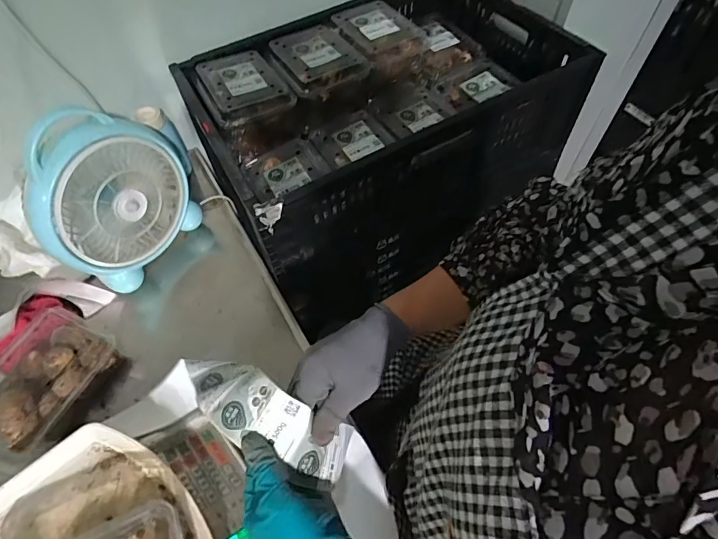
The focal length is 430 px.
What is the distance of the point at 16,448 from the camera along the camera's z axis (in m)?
0.513

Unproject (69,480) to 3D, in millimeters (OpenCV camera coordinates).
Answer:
(-294, 213, 435)

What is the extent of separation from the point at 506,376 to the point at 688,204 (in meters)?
0.123

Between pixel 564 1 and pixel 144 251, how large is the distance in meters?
0.769

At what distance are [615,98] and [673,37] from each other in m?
0.148

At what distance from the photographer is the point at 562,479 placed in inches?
8.58

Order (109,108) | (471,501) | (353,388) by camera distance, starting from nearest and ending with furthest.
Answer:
(471,501), (353,388), (109,108)

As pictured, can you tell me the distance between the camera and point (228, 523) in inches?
18.31

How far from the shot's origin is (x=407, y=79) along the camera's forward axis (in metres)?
0.768

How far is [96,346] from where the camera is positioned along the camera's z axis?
0.568 meters

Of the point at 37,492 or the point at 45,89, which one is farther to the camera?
the point at 45,89

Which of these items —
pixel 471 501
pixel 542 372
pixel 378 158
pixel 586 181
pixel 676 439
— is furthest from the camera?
pixel 378 158

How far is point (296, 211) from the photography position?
567 millimetres

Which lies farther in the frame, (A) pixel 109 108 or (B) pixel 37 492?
(A) pixel 109 108

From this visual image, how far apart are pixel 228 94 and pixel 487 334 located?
0.553 metres

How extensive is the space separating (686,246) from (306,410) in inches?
11.37

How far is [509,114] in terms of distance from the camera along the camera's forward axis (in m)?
0.651

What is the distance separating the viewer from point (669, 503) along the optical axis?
17.5 centimetres

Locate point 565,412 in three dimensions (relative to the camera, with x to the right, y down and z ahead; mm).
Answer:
(101, 70, 222)

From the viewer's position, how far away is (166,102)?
73.7 centimetres

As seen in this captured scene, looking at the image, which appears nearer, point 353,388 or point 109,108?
point 353,388

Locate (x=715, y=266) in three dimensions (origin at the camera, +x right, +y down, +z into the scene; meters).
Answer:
(0.148, -0.002, 0.189)

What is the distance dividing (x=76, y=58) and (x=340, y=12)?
436mm
